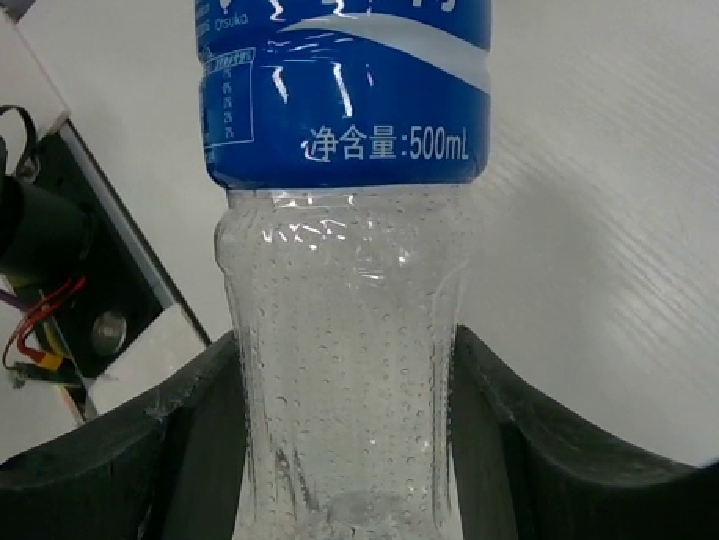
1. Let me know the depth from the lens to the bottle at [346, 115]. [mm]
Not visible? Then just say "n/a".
roughly 106 millimetres
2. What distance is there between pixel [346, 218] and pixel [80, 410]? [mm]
roughly 375 millimetres
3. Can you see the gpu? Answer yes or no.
no
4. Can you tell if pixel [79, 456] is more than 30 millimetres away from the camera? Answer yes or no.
yes
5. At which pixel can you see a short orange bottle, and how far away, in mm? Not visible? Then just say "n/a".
n/a
